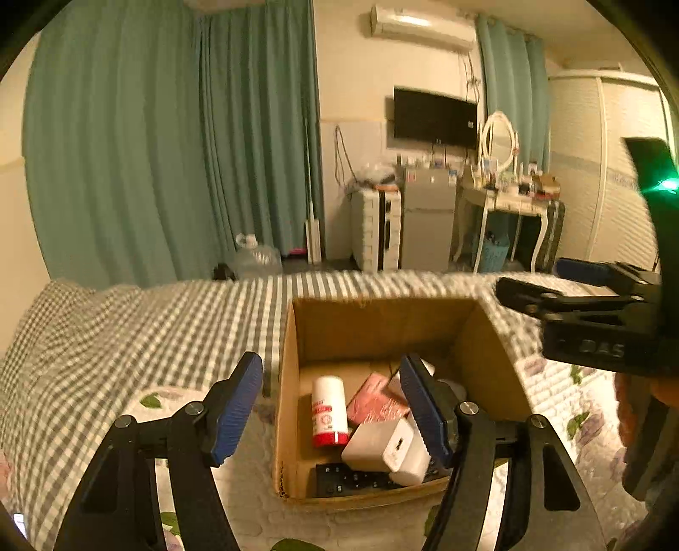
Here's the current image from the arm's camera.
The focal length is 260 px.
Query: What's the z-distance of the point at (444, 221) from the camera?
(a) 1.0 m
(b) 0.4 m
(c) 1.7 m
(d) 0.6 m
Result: c
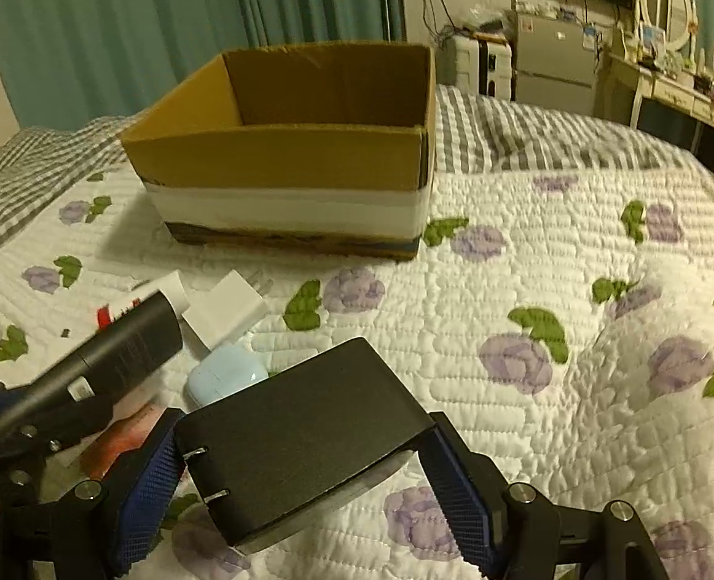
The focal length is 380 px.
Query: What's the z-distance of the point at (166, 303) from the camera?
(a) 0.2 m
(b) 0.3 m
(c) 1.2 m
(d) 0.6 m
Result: a
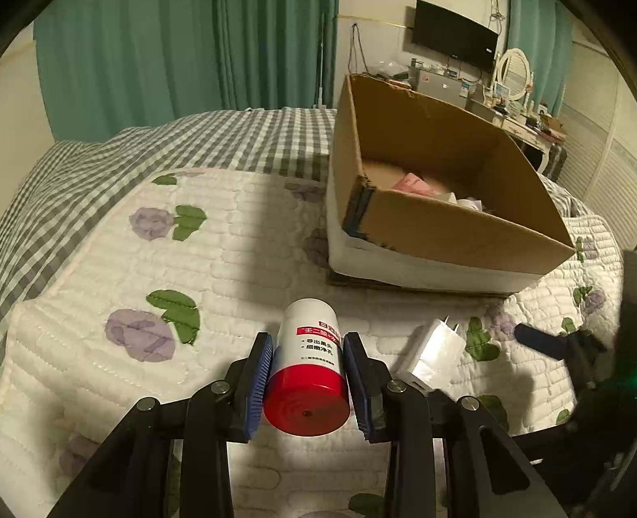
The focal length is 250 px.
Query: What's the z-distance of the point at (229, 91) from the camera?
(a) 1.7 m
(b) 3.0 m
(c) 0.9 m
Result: a
